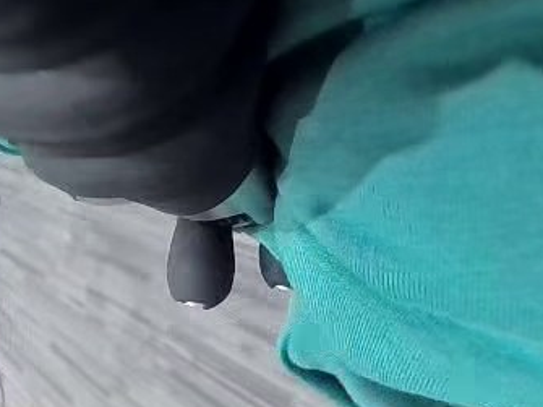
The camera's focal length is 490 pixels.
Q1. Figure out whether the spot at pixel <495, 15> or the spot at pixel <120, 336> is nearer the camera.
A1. spot at pixel <495, 15>

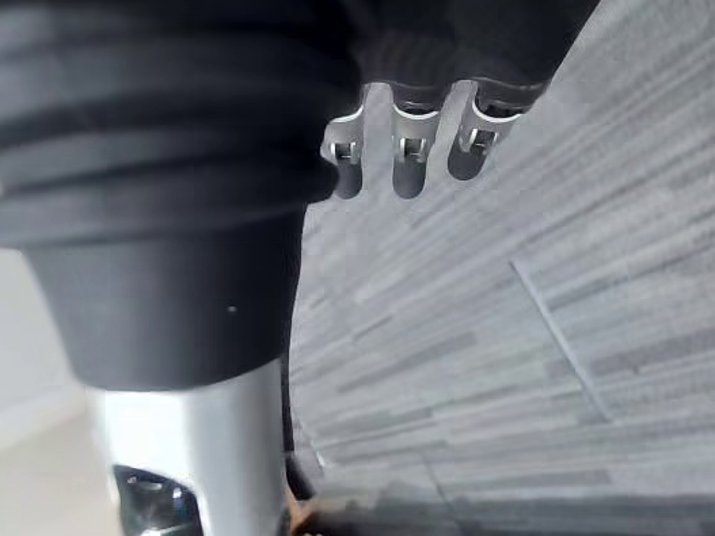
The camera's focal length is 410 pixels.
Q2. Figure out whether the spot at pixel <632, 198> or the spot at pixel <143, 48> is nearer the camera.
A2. spot at pixel <143, 48>

